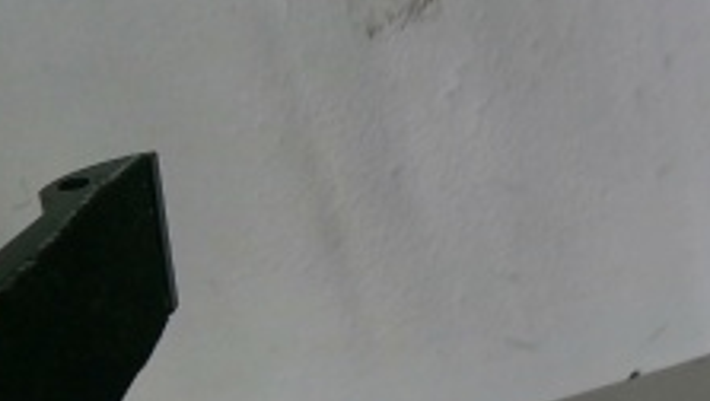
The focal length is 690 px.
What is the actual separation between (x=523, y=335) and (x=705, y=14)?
0.102 m

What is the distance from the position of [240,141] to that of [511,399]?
4.33 inches

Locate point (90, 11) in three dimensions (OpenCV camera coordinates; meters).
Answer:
(-0.063, -0.045, 0.169)

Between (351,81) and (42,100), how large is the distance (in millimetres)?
76

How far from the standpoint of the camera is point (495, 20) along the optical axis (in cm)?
17.0

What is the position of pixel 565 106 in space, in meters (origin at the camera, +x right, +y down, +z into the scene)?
(0.056, -0.025, 0.178)

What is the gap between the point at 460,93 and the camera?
0.177 metres

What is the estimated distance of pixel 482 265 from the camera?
0.635 feet

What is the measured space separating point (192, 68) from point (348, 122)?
0.041 meters

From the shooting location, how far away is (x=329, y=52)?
0.566 feet

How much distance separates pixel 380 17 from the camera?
16.9 centimetres

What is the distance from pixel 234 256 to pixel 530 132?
86 mm

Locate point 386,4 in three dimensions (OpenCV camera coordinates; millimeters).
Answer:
(8, -49, 168)

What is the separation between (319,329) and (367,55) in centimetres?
7.8

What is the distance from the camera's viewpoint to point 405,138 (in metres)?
0.180

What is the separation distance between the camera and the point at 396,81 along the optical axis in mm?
175

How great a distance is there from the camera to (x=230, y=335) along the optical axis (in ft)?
0.656

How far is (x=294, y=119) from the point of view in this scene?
0.585 ft

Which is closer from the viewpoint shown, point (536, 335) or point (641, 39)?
point (641, 39)
